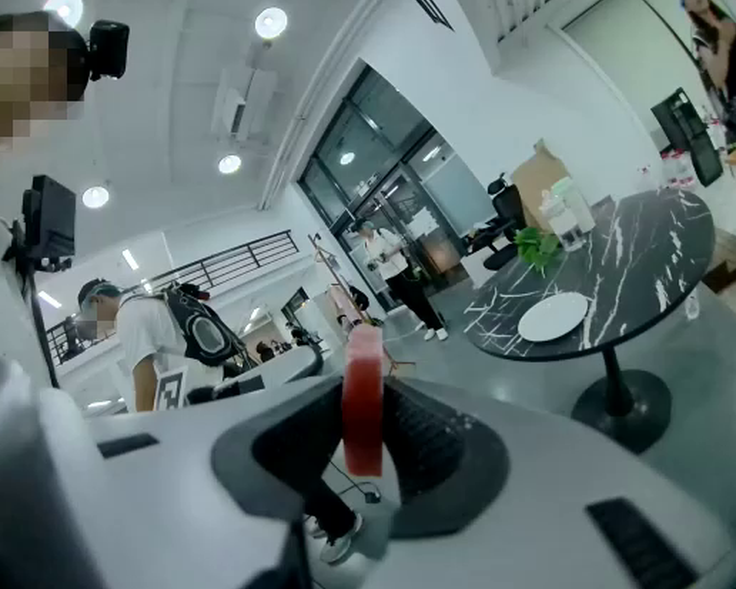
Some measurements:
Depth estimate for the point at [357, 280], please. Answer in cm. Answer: Roughly 505 cm.
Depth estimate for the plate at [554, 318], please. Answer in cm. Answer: Roughly 38 cm.
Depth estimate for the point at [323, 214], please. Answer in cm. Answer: Roughly 513 cm.
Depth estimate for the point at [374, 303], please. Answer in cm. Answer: Roughly 510 cm.
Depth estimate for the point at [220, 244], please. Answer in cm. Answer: Roughly 447 cm.
